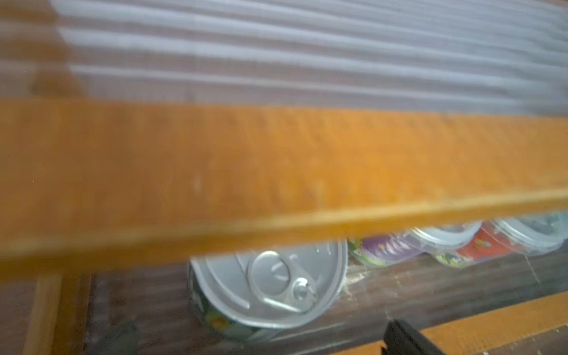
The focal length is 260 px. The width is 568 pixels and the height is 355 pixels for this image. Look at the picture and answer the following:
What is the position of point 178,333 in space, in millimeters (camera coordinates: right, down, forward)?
(-64, 88, 147)

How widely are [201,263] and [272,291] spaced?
0.103 feet

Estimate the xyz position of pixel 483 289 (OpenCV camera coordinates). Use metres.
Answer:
(0.168, 0.090, 0.237)

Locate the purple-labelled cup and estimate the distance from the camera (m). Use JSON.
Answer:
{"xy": [385, 247], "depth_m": 0.171}

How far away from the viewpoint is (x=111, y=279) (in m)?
0.150

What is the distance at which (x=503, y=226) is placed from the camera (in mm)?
171

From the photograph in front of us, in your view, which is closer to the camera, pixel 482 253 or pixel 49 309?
pixel 49 309

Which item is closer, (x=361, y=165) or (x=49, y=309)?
(x=361, y=165)

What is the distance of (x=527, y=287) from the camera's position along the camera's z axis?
0.829 feet

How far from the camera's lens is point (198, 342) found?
14.9cm

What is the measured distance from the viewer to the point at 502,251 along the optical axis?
0.186 meters

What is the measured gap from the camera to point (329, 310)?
0.607ft

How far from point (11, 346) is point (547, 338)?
38.0cm

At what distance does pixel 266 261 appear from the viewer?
11.2 centimetres

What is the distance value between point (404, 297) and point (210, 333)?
0.490 feet

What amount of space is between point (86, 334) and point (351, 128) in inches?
6.83

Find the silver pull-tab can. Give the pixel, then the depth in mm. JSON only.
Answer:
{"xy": [269, 287], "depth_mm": 107}

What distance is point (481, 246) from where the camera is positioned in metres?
0.190

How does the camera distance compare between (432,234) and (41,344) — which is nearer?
(41,344)

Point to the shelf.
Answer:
(245, 167)
